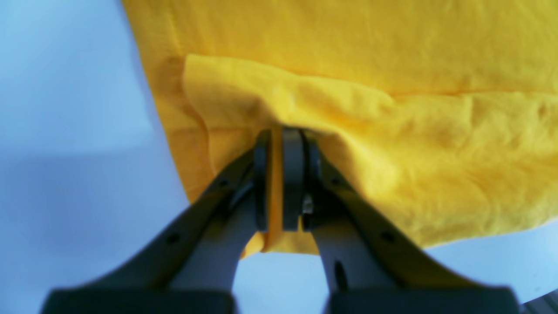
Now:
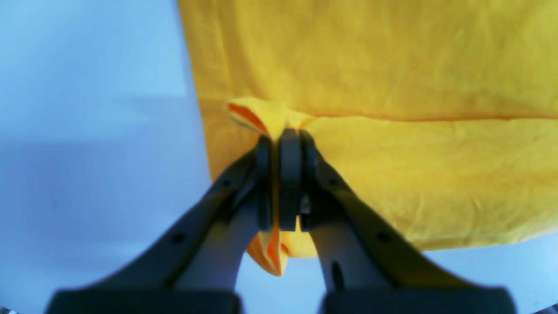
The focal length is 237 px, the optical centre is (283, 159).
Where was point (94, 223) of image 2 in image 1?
[48, 235]
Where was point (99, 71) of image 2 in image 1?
[25, 67]
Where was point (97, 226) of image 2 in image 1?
[53, 237]
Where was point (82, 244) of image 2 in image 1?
[40, 257]
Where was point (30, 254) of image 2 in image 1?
out of view
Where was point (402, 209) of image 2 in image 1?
[377, 197]
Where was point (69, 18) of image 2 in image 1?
out of view
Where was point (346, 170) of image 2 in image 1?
hidden
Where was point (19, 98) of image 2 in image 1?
out of view
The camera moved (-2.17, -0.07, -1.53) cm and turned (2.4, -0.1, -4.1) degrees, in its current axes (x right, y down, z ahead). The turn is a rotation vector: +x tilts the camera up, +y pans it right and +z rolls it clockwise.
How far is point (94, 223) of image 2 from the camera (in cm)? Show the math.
Match in image 1: (48, 235)
Lens distortion: small
Without the rotation = (48, 235) rotated by (-2.4, 0.1, 4.1) degrees = (41, 229)
Disparity in x = 41 - 94 = -53 px
Pixels from centre = 41 - 283 = -242 px
Depth = (focal length × move right - pixels from centre × move ahead) / disparity = (237 × (-2.17) - (-242) × (-1.53)) / (-53) = (-514.29 - 370.26) / (-53) = -884.55 / (-53) = 16.7 cm
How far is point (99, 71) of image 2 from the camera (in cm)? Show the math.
Match in image 1: (25, 67)
Lens distortion: too large to triangulate
Depth ≈ 13.7 cm
